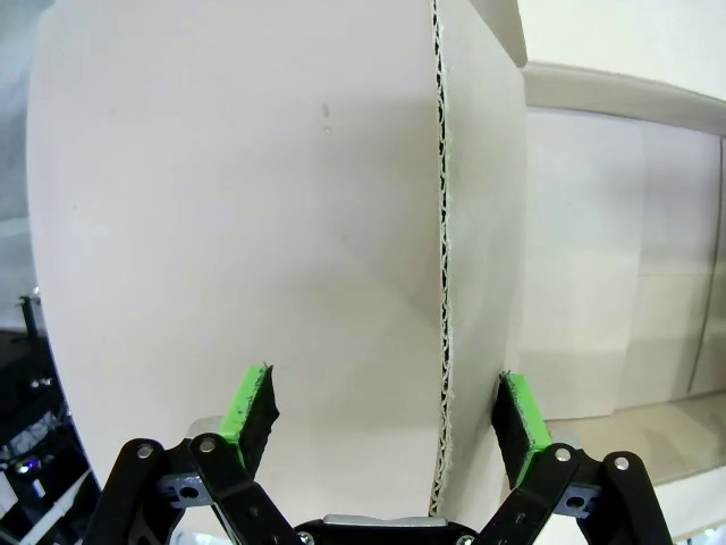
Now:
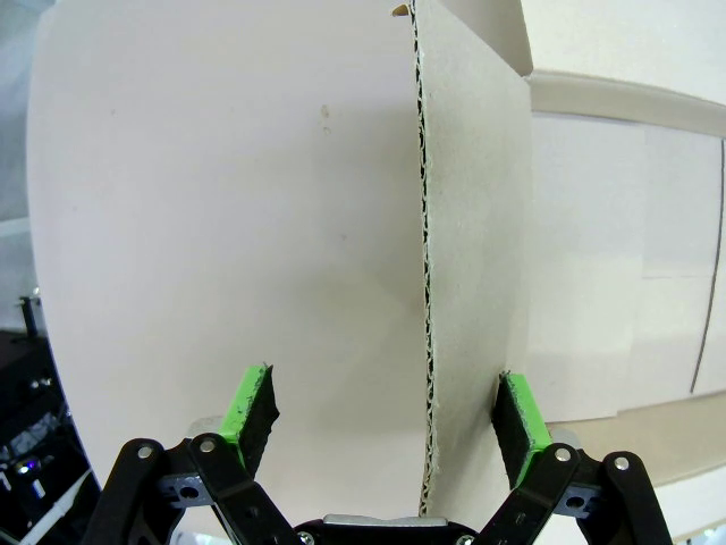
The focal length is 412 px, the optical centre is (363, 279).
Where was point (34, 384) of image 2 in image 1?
[34, 383]
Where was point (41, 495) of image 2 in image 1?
[41, 495]
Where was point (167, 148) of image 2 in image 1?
[165, 148]
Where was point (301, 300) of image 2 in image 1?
[298, 299]
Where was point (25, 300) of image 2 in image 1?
[25, 299]
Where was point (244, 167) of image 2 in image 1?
[242, 167]
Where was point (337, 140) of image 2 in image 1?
[334, 139]
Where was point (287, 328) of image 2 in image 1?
[285, 327]
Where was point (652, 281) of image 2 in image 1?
[649, 279]
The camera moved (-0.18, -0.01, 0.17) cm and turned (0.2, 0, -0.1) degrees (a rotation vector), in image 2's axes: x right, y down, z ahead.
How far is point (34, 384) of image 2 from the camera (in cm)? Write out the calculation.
In image 1: (34, 383)
Lens distortion: too large to triangulate
Depth by eye: about 117.0 cm
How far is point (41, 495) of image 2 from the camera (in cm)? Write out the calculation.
In image 1: (41, 495)
Lens distortion: too large to triangulate
Depth by eye: about 107.8 cm
